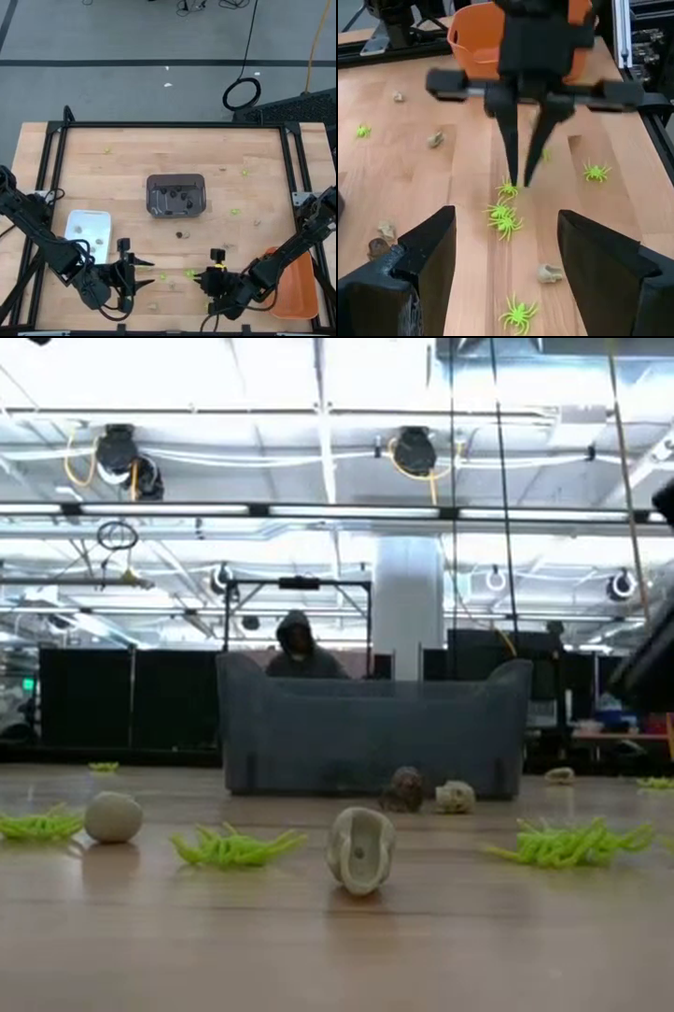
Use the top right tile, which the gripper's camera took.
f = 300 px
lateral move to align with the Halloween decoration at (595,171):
Right by 11.9 centimeters
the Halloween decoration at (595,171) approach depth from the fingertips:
20.9 centimeters
